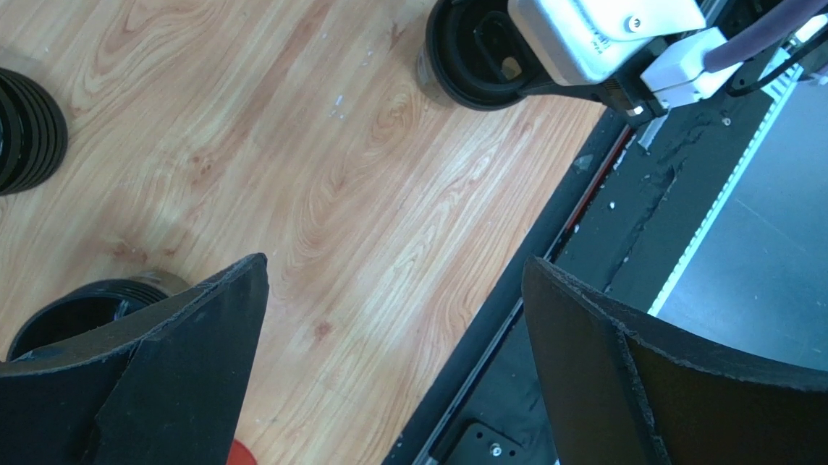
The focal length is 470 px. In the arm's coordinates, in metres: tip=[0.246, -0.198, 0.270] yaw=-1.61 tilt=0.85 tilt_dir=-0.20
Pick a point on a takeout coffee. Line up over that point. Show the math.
Takeout coffee: pixel (465, 48)
Where the gripper would land: (340, 218)
Error right in the picture ≈ 0.074 m
Error up in the picture ≈ 0.120 m
Picture right, in the arm's axes = (cos(yaw), sin(yaw)) = (cos(-1.61), sin(-1.61)) = (-0.039, -0.999)
Picture up, in the arm's axes = (-sin(yaw), cos(yaw)) = (0.999, -0.039)
Move = error right × picture right + error up × picture up = 0.074 × (-0.039, -0.999) + 0.120 × (0.999, -0.039) = (0.117, -0.079) m
New position = tip + move = (0.246, -0.198) + (0.117, -0.079) = (0.363, -0.277) m
Distance to move = √(0.117² + (-0.079)²) = 0.141 m
Lined up to begin with (within 0.02 m)? 0.141 ≥ 0.02, so no
